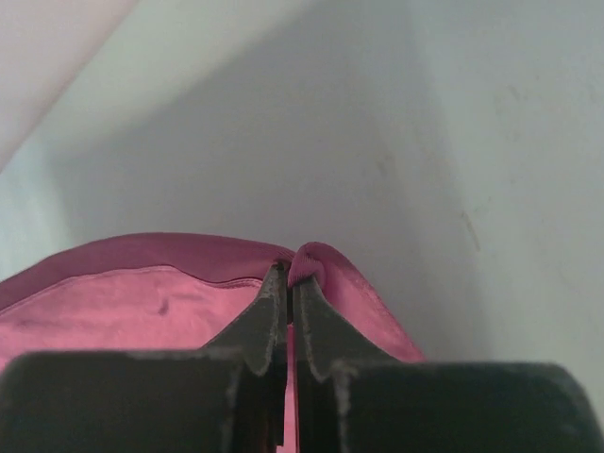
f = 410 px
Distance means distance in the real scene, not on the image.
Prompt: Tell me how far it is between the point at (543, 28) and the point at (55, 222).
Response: 59.4cm

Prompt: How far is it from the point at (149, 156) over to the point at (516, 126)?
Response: 34.2cm

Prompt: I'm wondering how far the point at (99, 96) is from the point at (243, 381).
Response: 50.9cm

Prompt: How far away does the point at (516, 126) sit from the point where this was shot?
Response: 23.7cm

